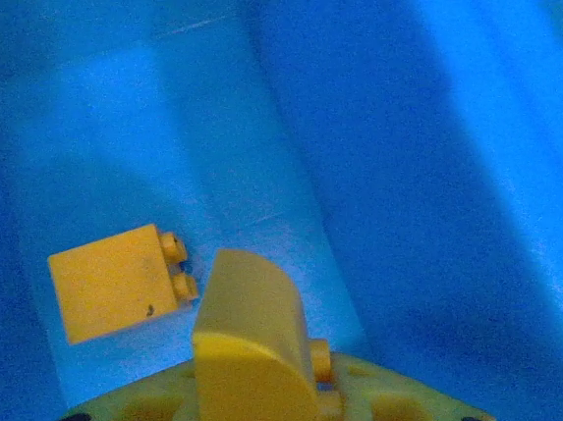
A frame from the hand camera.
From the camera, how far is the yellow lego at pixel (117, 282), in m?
Approximately 0.130 m.
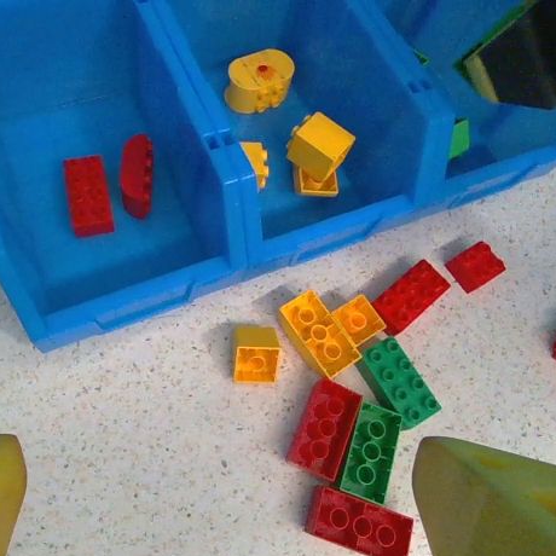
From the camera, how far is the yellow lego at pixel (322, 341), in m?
Approximately 0.350 m.
